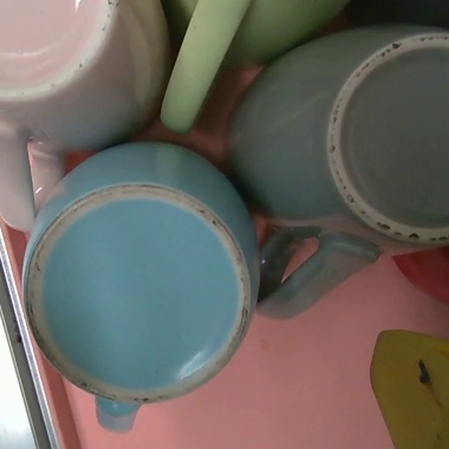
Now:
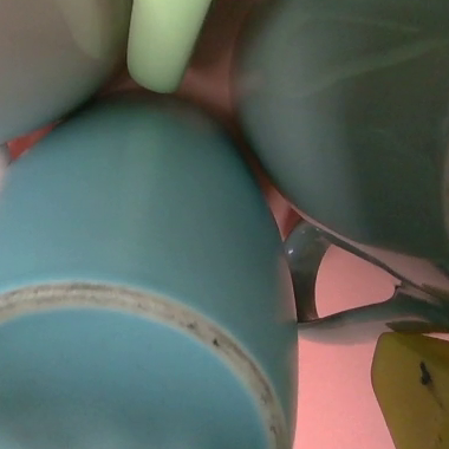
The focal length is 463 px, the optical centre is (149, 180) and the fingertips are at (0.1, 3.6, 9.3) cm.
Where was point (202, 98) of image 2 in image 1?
[203, 149]
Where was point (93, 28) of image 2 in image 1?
[146, 80]
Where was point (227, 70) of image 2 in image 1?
[221, 134]
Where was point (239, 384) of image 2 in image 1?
[225, 249]
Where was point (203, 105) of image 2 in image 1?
[203, 154]
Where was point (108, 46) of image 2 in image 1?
[148, 99]
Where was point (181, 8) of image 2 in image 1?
[200, 72]
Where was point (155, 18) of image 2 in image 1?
[185, 76]
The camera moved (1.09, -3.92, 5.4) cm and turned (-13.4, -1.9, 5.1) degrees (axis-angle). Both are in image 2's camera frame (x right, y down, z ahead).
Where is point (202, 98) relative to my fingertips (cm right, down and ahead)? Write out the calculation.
Match in image 1: (203, 149)
Lens distortion: small
With the camera's turn undone = (203, 149) rotated by (13.4, 1.9, -5.1) degrees = (213, 30)
Disparity in y = 30 - 98 = -68 px
Pixels from centre = 30 - 180 = -150 px
Depth = (focal length · move down - pixels from centre · move ahead) / disparity = (463 · (-3.92) - (-150) · 5.4) / (-68) = (-1814.96 - (-810)) / (-68) = -1004.96 / (-68) = 14.8 cm
Right of the camera = (x - centre x) · depth / focal length = (202 - 149) · 14.8 / 463 = 1.7 cm
Down from the camera = (y - centre y) · depth / focal length = (98 - 180) · 14.8 / 463 = -2.6 cm
Offset = (right, down, depth) - fingertips = (1.7, -2.6, 14.8) - (0.1, 3.6, 9.3) = (1.6, -6.2, 5.5) cm
Between the fingers? no
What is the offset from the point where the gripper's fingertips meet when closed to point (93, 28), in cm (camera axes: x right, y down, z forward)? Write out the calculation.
Match in image 1: (146, 80)
Lens distortion: small
With the camera's turn undone = (146, 80) rotated by (13.4, 1.9, -5.1) degrees = (147, -42)
Disparity in y = -42 - 28 = -70 px
Pixels from centre = -42 - 180 = -222 px
Depth = (focal length · move down - pixels from centre · move ahead) / disparity = (463 · (-3.92) - (-222) · 5.4) / (-70) = (-1814.96 - (-1198.8)) / (-70) = -616.16 / (-70) = 8.8 cm
Right of the camera = (x - centre x) · depth / focal length = (93 - 149) · 8.8 / 463 = -1.1 cm
Down from the camera = (y - centre y) · depth / focal length = (28 - 180) · 8.8 / 463 = -2.9 cm
Offset = (right, down, depth) - fingertips = (-1.1, -2.9, 8.8) - (0.1, 3.6, 9.3) = (-1.2, -6.5, -0.5) cm
Between the fingers? no
